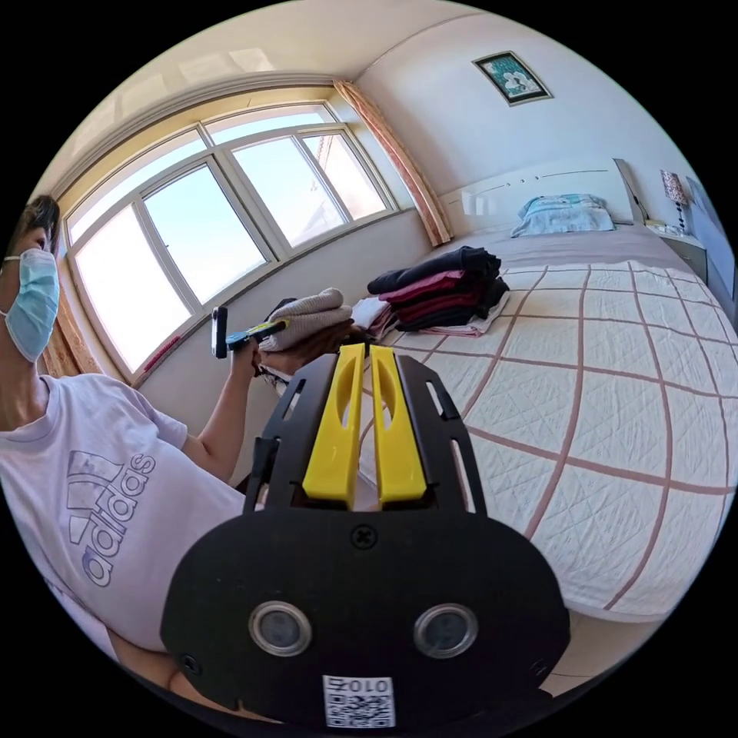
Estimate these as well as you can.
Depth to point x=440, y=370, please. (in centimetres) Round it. 50
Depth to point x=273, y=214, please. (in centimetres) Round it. 130
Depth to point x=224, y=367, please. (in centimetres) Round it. 120
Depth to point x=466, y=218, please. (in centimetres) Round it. 175
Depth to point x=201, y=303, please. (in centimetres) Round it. 117
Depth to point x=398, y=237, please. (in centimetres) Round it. 173
